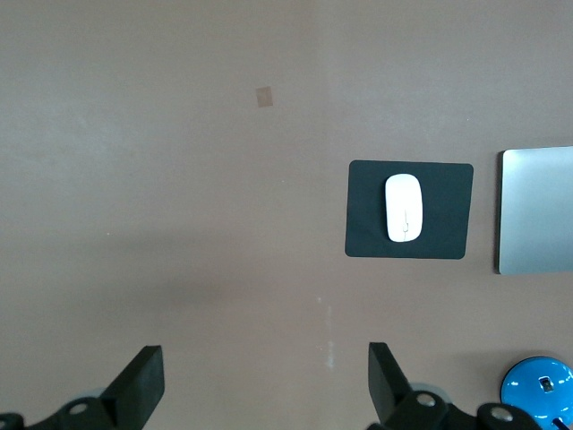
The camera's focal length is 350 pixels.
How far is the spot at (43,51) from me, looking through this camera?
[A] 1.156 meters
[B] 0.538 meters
B
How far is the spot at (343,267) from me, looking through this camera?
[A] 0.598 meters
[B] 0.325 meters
A
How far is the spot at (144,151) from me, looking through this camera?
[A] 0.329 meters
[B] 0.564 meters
B
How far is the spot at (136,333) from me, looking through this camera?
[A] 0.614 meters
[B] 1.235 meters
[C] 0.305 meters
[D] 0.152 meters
A
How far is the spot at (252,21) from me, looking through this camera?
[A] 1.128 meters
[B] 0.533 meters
B
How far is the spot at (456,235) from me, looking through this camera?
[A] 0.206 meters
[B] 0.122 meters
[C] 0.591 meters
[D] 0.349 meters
C
